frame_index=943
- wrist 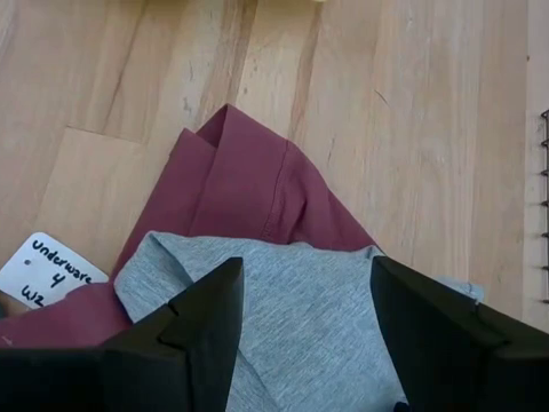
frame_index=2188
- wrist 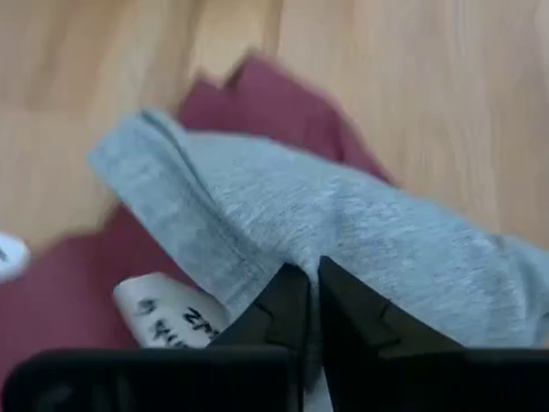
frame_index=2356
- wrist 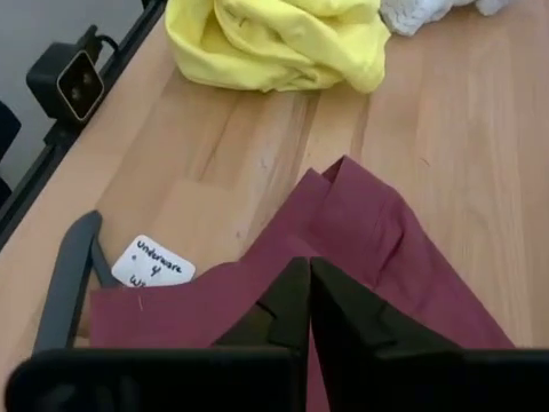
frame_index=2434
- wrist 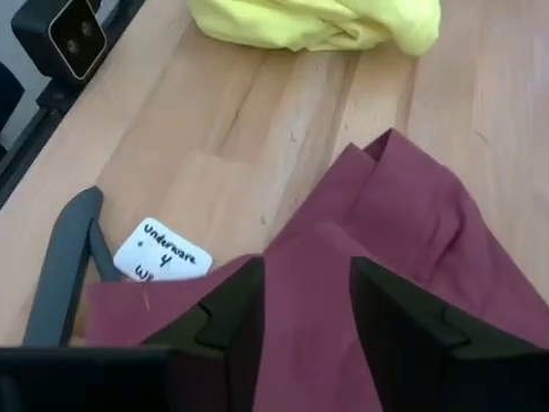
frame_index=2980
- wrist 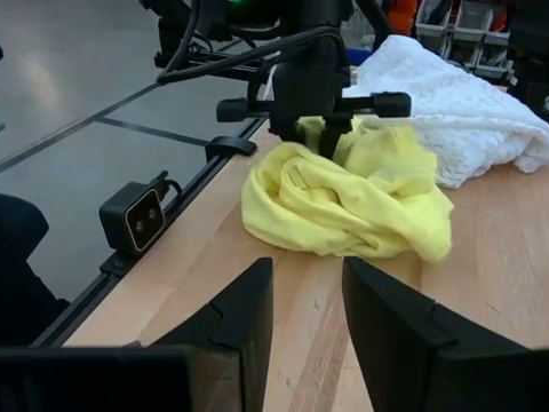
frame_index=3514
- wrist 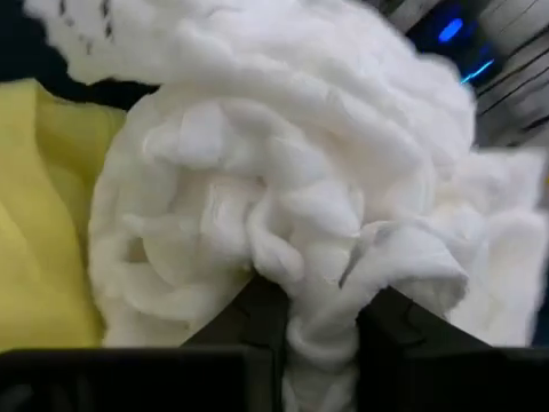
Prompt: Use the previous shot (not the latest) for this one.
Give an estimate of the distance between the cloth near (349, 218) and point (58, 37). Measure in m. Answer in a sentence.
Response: I get 4.338 metres.

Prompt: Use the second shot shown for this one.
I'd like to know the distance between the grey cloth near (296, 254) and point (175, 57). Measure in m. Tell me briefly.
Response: Roughly 0.157 metres.

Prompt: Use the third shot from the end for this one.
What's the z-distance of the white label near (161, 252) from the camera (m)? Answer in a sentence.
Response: It's about 0.218 metres away.

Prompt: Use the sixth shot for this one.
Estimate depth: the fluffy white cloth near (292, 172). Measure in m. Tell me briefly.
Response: Looks like 0.087 metres.

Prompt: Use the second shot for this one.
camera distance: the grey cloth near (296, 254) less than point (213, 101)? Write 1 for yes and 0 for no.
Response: 1

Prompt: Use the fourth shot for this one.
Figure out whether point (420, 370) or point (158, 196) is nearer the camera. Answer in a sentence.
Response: I'd say point (420, 370).

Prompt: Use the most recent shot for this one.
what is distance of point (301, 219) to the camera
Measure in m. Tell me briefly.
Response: Somewhere near 0.083 metres.

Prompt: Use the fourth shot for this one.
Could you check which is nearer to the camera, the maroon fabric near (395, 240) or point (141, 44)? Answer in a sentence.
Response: The nearer one is the maroon fabric near (395, 240).

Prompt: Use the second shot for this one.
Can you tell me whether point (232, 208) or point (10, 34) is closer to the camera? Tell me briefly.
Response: Point (232, 208), it seems.

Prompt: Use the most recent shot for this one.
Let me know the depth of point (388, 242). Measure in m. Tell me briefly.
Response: Roughly 0.083 metres from the viewpoint.

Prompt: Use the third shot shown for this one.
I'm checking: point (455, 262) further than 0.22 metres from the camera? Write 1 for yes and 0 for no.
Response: 1

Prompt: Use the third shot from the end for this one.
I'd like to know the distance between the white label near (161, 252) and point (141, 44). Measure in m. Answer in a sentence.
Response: The distance is about 0.173 metres.

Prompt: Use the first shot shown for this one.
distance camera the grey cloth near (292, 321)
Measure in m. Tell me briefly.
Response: Approximately 0.164 metres.

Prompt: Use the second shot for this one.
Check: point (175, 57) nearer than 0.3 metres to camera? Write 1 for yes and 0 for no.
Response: 1

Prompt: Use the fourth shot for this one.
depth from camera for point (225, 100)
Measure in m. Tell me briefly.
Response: Somewhere near 0.270 metres.

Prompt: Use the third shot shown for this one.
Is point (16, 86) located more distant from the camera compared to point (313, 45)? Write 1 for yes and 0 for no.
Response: 1

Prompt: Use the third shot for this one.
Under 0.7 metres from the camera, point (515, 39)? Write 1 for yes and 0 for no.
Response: 1

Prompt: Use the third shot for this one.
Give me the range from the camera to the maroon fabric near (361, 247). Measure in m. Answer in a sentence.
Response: Its depth is about 0.264 metres.

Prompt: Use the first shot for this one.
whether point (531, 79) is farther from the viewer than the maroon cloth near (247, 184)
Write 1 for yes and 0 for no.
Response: 1

